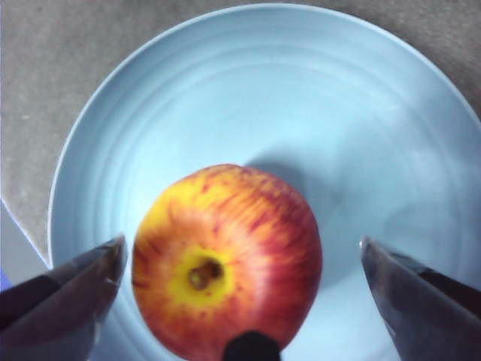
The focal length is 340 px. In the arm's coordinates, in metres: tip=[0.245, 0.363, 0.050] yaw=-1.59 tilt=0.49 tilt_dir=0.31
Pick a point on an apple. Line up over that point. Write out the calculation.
Apple: at (228, 256)
Where the gripper would land: (246, 244)
Offset right in the picture ≈ -0.001 m
Offset up in the picture ≈ 0.000 m
Picture right, in the arm's axes = (cos(yaw), sin(yaw)) = (cos(-1.59), sin(-1.59)) = (-0.019, -1.000)
Picture up, in the arm's axes = (-sin(yaw), cos(yaw)) = (1.000, -0.019)
Move = offset right × picture right + offset up × picture up = -0.001 × (-0.019, -1.000) + 0.000 × (1.000, -0.019) = (0.000, 0.001) m
Goal = tip + move = (0.245, 0.363) + (0.000, 0.001) = (0.245, 0.364) m
Distance to move = √(0.000² + 0.001²) = 0.001 m
Lined up already (within 0.02 m)? 0.001 < 0.02, so yes
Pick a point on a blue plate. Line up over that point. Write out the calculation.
Blue plate: at (306, 94)
Where the gripper would land: (246, 244)
Offset right in the picture ≈ 0.024 m
Offset up in the picture ≈ 0.067 m
Picture right, in the arm's axes = (cos(yaw), sin(yaw)) = (cos(-1.59), sin(-1.59)) = (-0.019, -1.000)
Picture up, in the arm's axes = (-sin(yaw), cos(yaw)) = (1.000, -0.019)
Move = offset right × picture right + offset up × picture up = 0.024 × (-0.019, -1.000) + 0.067 × (1.000, -0.019) = (0.067, -0.025) m
Goal = tip + move = (0.245, 0.363) + (0.067, -0.025) = (0.312, 0.338) m
Distance to move = √(0.067² + (-0.025)²) = 0.072 m
Lined up already (within 0.02 m)? 0.072 ≥ 0.02, so no
